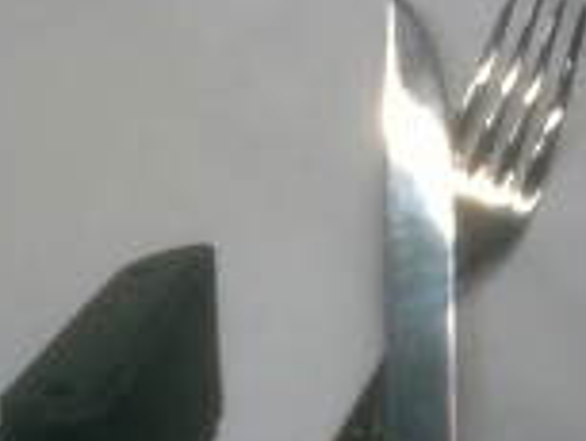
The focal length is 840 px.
Q1. Looking at this photo, what's the depth of the fork at (x=515, y=116) (cm)? Digits only.
A1. 19

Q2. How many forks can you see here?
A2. One fork

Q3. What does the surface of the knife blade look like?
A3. It is smooth and shiny, with a bright glare of reflected light.

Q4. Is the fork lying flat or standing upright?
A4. Lying flat

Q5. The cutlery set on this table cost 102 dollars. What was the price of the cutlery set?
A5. 102 dollars

Q6. Looking at this photo, what's the depth of the surface at (x=174, y=431) (cm)? Digits only.
A6. 8

